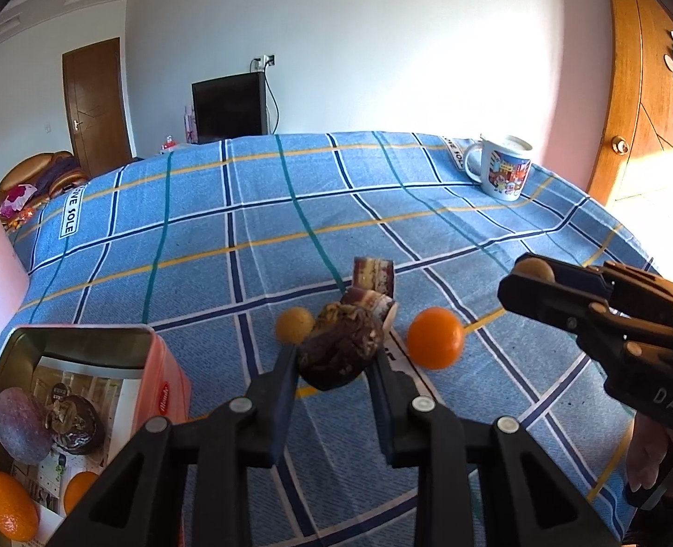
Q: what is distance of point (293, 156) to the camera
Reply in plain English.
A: Roughly 0.358 m from the viewpoint.
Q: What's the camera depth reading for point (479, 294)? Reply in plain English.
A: It's 0.214 m away.
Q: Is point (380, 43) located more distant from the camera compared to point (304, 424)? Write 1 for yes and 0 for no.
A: 1
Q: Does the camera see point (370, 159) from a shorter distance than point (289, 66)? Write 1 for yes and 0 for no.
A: 1
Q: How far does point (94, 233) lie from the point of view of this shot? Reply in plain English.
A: Depth: 0.251 m.
